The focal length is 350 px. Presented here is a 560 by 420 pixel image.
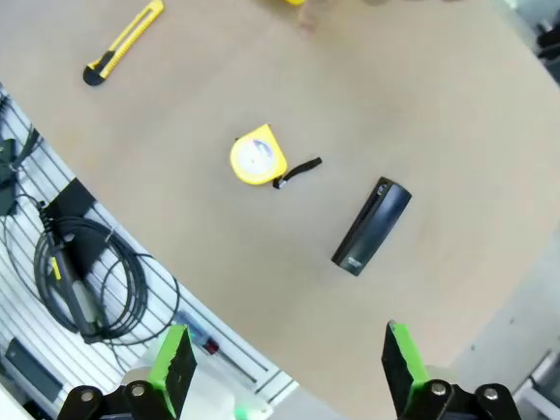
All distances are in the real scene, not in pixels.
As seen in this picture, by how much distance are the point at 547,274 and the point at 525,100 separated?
1428mm

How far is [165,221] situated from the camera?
41.2cm

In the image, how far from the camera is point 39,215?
0.517 metres

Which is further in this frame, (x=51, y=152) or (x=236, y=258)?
(x=51, y=152)

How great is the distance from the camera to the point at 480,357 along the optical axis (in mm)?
1365

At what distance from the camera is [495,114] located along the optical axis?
1.347ft

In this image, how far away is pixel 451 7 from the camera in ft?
1.322

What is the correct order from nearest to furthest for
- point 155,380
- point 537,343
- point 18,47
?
point 155,380 < point 18,47 < point 537,343

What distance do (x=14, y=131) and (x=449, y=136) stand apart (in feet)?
2.492

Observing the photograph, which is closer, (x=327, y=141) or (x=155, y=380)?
(x=155, y=380)

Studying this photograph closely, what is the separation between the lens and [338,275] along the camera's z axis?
0.417 metres

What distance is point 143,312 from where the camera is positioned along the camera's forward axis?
1.817ft

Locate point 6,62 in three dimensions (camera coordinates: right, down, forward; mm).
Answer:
(-433, -239, 400)

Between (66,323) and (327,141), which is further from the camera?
(66,323)

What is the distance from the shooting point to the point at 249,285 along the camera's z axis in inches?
16.38

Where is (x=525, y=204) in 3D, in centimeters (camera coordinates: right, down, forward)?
(34.9, -1.2, 41.6)

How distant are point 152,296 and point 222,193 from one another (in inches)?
10.53

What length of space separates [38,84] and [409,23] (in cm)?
52.5

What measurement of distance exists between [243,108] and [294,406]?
1353mm

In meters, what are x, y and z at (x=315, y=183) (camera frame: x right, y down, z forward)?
(0.041, -0.031, 0.412)

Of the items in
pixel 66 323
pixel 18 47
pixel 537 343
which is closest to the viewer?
pixel 18 47

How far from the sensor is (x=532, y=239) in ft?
1.373

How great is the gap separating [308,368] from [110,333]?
0.352 m
